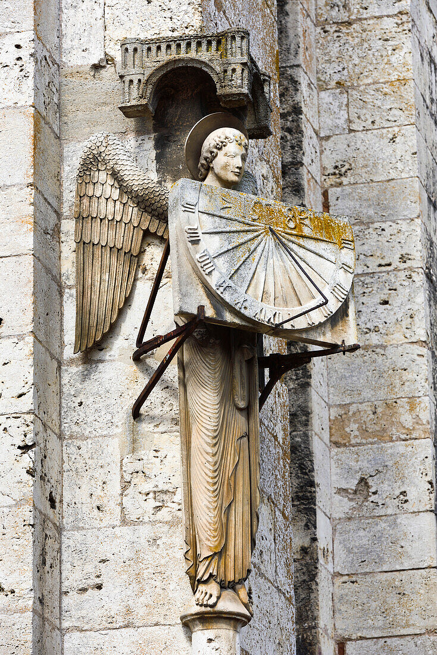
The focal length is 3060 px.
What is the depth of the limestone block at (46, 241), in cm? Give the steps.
Edge pixels: (35, 191), (59, 280)
Physical span ≈ 35.7 cm
Span in pixels = √((59 - 35)² + (280 - 191)²) = 92 px
Depth = focal length · physical span / span in pixels = 3060 · 35.7 / 92 = 1187.4 cm
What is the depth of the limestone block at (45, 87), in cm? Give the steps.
Edge pixels: (36, 40), (59, 135)
Physical span ≈ 39.2 cm
Span in pixels = √((59 - 36)² + (135 - 40)²) = 98 px
Depth = focal length · physical span / span in pixels = 3060 · 39.2 / 98 = 1224.0 cm
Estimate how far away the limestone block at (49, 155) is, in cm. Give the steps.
Edge pixels: (35, 112), (59, 209)
Physical span ≈ 39.3 cm
Span in pixels = √((59 - 35)² + (209 - 112)²) = 100 px
Depth = focal length · physical span / span in pixels = 3060 · 39.3 / 100 = 1202.6 cm
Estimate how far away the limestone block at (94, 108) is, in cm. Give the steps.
Edge pixels: (83, 65), (83, 141)
Physical span ≈ 30.6 cm
Span in pixels = 141 - 65 = 76 px
Depth = focal length · physical span / span in pixels = 3060 · 30.6 / 76 = 1232.1 cm
